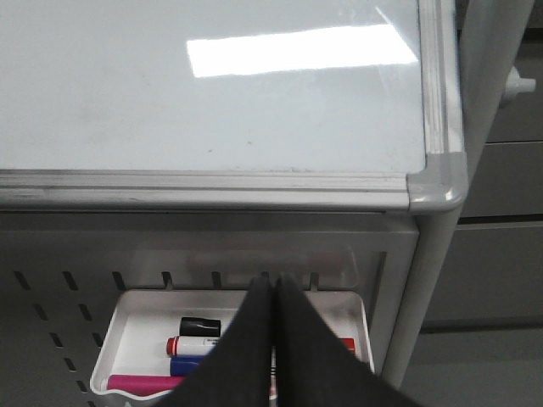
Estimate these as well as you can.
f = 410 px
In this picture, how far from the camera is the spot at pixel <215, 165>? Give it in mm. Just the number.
229
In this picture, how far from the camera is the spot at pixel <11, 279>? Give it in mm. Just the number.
341
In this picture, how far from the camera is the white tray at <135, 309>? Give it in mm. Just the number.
346
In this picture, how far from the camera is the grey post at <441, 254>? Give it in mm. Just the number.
295
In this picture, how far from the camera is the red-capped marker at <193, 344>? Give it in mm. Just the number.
325
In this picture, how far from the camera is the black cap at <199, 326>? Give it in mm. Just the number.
339
